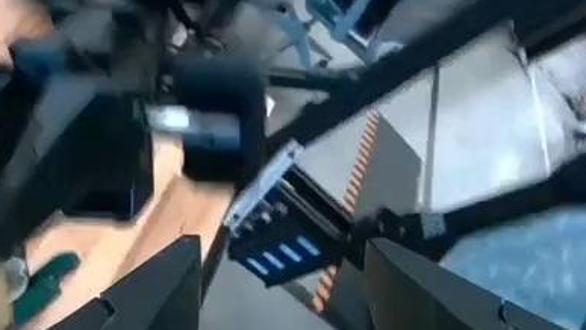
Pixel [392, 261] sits 0.09 m from the camera.
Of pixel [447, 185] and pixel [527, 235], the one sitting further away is pixel [447, 185].
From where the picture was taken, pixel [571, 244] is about 2.18 m away.
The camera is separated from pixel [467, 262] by 2.45 m.
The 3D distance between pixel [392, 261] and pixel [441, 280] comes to 0.01 m.
